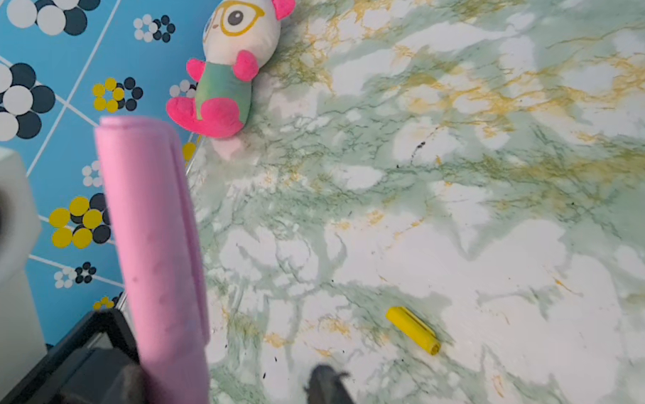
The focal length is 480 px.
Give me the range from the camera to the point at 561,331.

0.343 m

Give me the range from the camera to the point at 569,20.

0.397 m

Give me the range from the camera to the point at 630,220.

0.340 m

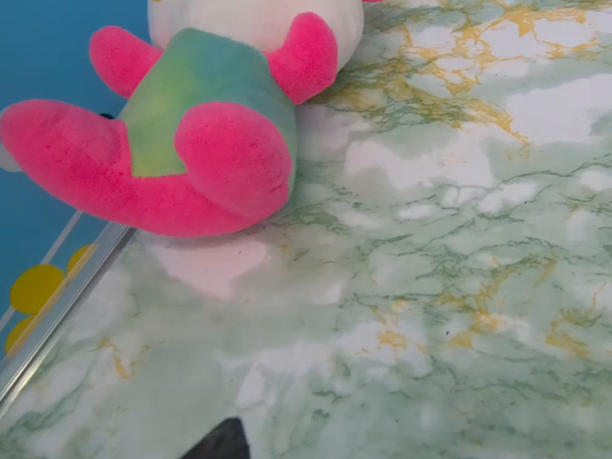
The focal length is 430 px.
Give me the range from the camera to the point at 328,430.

0.179 m

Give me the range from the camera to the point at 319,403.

0.185 m

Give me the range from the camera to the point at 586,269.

0.159 m

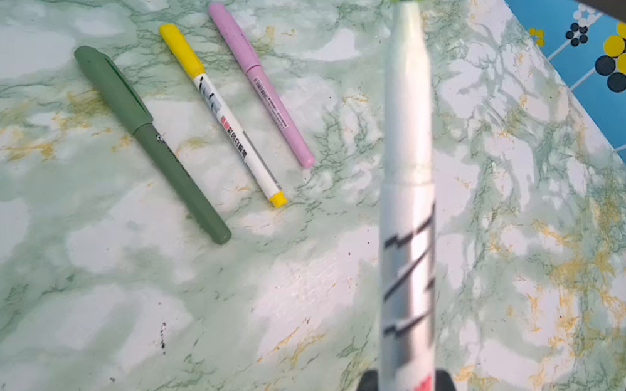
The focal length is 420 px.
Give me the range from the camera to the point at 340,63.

0.368 m

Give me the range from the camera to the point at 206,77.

0.303 m

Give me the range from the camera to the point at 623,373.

0.358 m

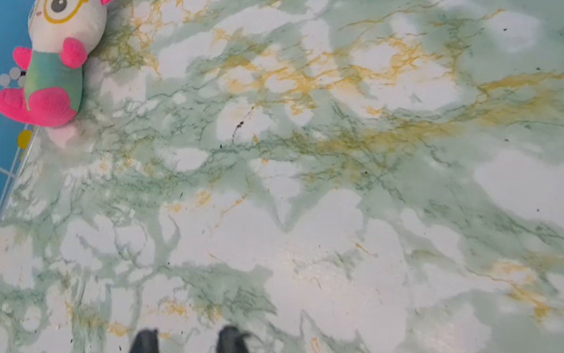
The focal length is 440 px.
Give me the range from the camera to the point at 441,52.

0.348 m

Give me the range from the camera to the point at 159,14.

0.492 m

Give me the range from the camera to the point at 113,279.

0.432 m

